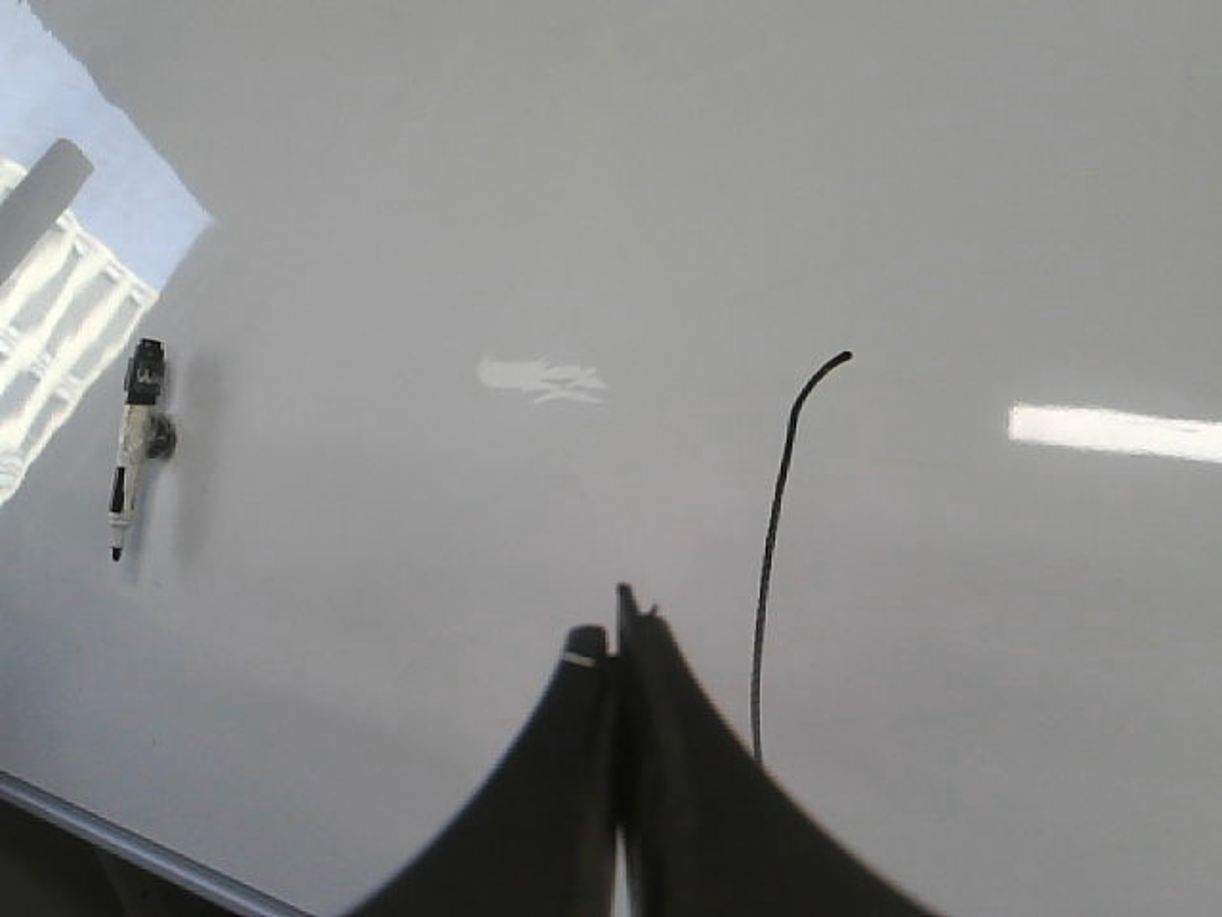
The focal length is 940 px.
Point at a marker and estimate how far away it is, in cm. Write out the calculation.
Position in the image: (146, 367)
Opposite edges: (131, 524), (153, 340)
Apparent span = √((153 - 131)² + (524 - 340)²) = 185 px
True span ≈ 11.6 cm
Depth = focal length × true span / apparent span = 940 × 11.6 / 185 = 58.9 cm
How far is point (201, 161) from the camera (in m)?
0.61
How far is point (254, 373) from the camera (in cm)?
58.0
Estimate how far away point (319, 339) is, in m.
0.56
